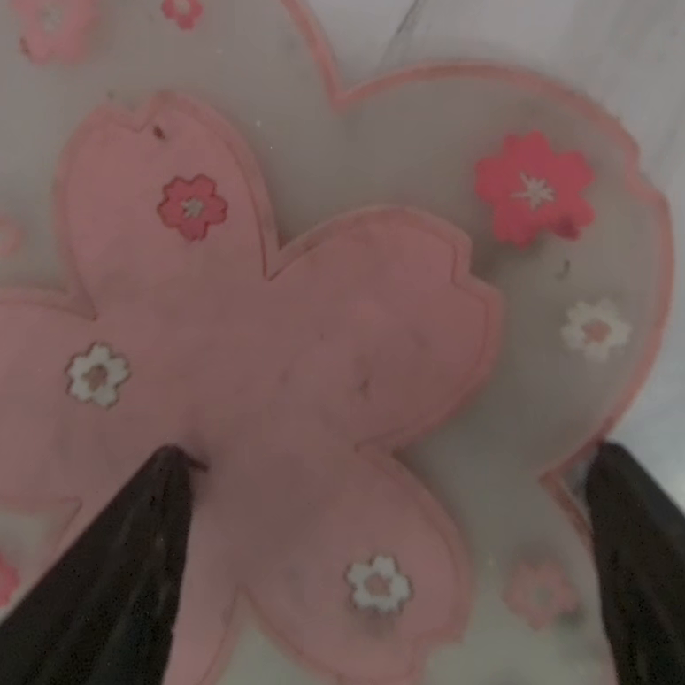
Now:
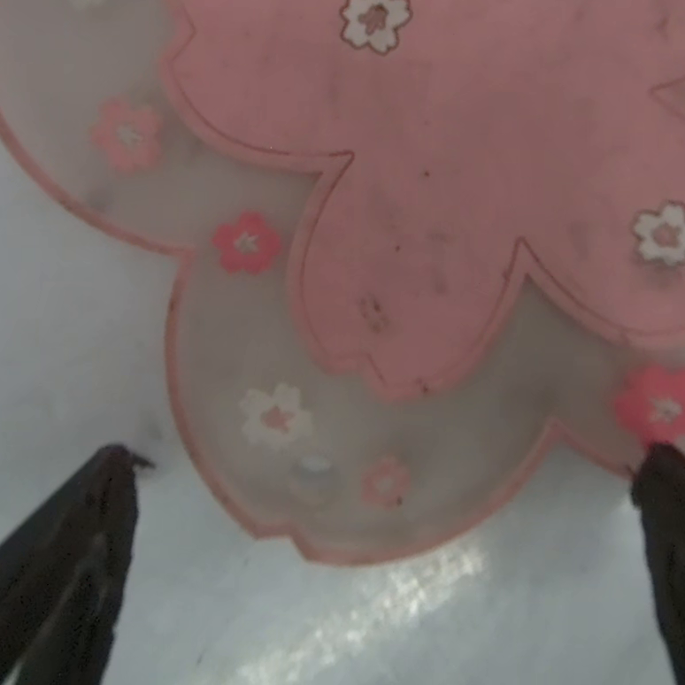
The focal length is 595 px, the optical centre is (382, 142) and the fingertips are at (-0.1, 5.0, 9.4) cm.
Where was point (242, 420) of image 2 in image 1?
out of view
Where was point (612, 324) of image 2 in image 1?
[329, 670]
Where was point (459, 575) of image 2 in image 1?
out of view
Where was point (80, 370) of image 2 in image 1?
out of view
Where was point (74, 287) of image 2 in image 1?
out of view
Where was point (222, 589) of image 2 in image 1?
out of view
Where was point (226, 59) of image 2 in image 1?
out of view
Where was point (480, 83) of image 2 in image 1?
[197, 434]
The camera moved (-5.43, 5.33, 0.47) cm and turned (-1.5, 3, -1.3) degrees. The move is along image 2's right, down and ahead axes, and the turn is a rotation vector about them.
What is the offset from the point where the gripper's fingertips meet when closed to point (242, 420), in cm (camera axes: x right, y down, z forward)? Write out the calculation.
Same point in image 1: out of view, so can't triangulate
Depth ~ 10.0 cm
Right of the camera ~ -2.3 cm
Down from the camera ~ 4.4 cm
From the fingertips = (right, down, depth) - fingertips = (-2.3, 4.4, 10.0) - (-0.1, 5.0, 9.4) = (-2.2, -0.6, 0.6) cm
Between the fingers? maybe
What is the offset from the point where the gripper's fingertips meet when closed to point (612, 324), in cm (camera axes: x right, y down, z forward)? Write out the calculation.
Same point in image 1: (329, 670)
Lens distortion: small
Without the rotation = (329, 670) rotated by (1.5, -3, 1.3) degrees = (287, 644)
Disparity in x = 287 - 612 = -325 px
Pixels from centre = 287 - 382 = -95 px
Depth = (focal length * move right - pixels from centre * move ahead) / disparity = (595 * (-5.43) - (-95) * 0.47) / (-325) = (-3230.85 - (-44.65)) / (-325) = -3186.2 / (-325) = 9.8 cm
Right of the camera ~ 3.8 cm
Down from the camera ~ 2.8 cm
From the fingertips = (right, down, depth) - fingertips = (3.8, 2.8, 9.8) - (-0.1, 5.0, 9.4) = (3.9, -2.2, 0.4) cm
Between the fingers? no
